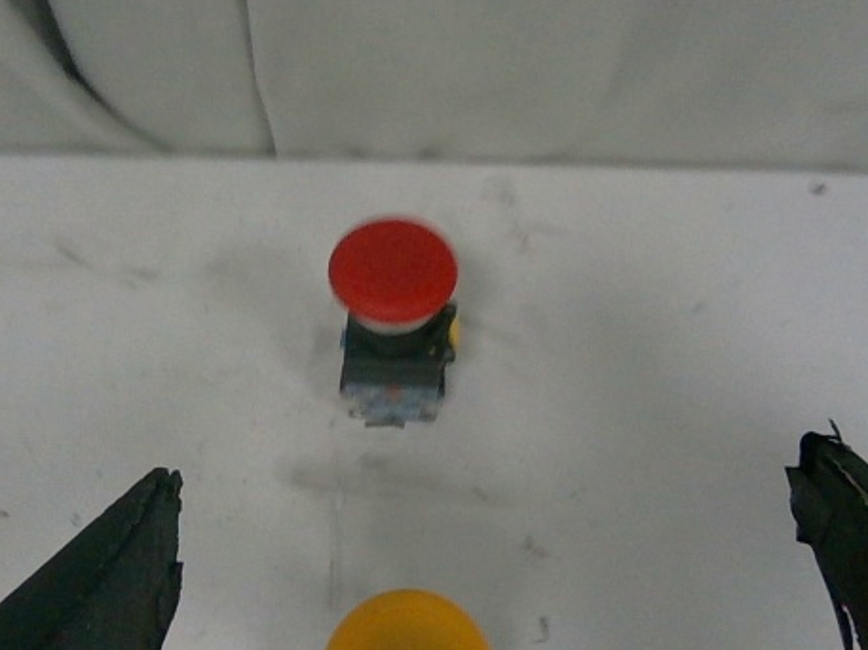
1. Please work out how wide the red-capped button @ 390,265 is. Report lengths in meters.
0.037 m
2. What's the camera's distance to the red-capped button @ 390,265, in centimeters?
22.4 cm
